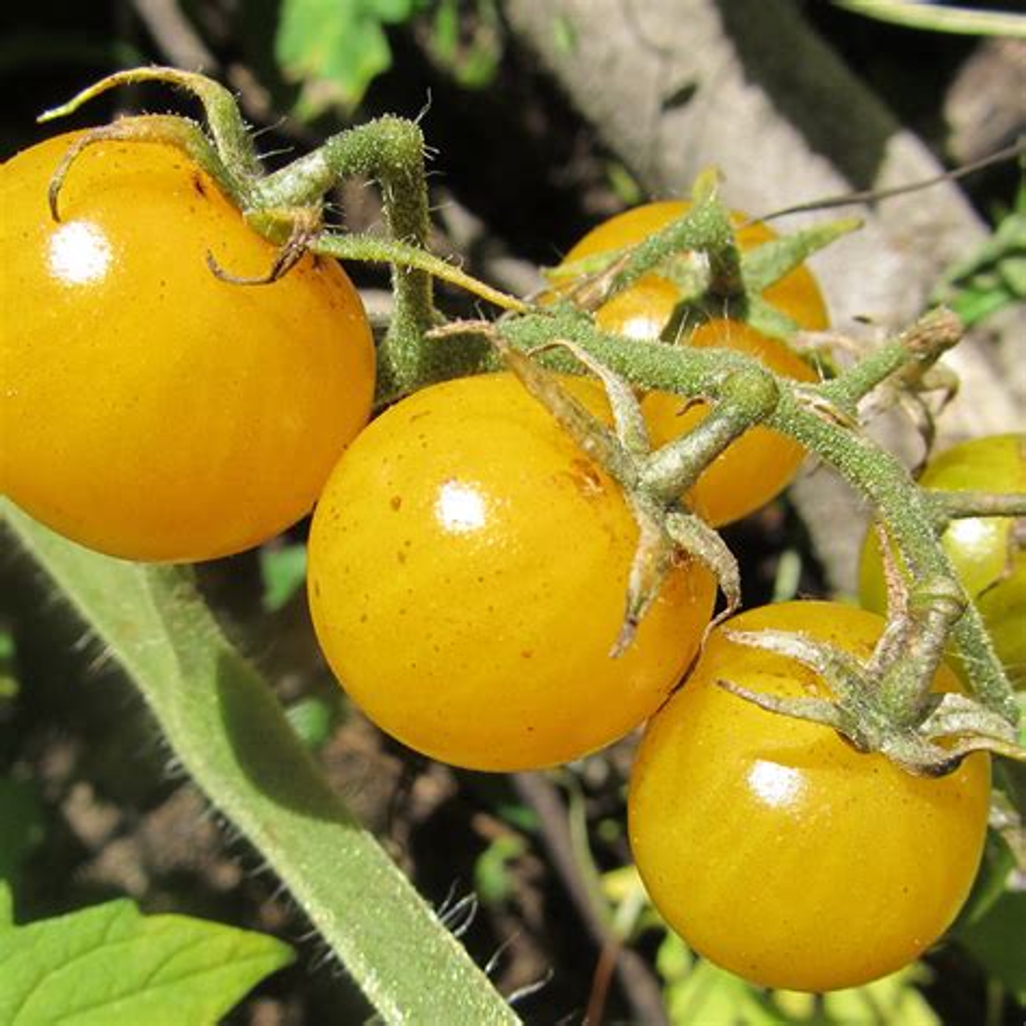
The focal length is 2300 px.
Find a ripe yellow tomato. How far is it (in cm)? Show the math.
Position in the image: (488, 583)
Endpoints: (366, 431), (613, 739)
Size in pixels = √((613 − 366)² + (739 − 431)²) = 395 px
True size ≈ 2.1 cm
Depth = focal length × true size ÷ size in pixels = 2300 × 2.1 ÷ 395 = 12.2 cm
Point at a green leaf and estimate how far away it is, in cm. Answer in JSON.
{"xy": [282, 574], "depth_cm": 19.5}
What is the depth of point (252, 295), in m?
0.120
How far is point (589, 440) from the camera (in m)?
0.118
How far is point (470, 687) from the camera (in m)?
0.120
